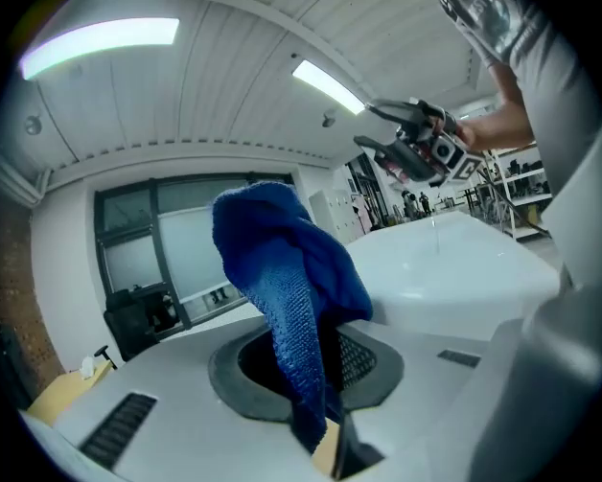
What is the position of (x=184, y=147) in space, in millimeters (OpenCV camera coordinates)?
(-1705, -1375, 1565)

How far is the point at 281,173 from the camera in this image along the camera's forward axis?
3.161 metres

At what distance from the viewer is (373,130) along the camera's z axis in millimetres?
2645

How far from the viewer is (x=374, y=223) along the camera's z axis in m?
3.959

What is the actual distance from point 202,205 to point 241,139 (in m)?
1.277

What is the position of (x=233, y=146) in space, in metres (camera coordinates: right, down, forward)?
(-1.140, -1.599, 2.062)

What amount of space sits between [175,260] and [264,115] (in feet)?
8.033

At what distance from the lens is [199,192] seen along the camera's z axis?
2.123m

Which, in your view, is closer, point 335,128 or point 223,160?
point 223,160

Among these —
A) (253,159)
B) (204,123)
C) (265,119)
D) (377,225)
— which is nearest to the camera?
(204,123)

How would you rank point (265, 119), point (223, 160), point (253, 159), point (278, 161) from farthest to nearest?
point (278, 161) → point (253, 159) → point (223, 160) → point (265, 119)

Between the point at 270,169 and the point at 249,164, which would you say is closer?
the point at 249,164

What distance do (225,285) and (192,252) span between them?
28.38 inches

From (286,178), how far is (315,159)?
0.930 meters

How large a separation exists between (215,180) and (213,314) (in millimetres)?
2263

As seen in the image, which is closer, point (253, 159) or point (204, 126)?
point (204, 126)

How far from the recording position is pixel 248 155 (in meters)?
2.233

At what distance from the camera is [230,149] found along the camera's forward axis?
2.027 metres

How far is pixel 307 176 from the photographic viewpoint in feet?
10.296

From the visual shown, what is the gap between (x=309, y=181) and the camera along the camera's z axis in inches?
123.74

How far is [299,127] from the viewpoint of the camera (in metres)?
2.187

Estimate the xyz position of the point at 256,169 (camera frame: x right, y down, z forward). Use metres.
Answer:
(-0.876, -1.413, 2.613)

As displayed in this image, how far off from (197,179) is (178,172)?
344 mm
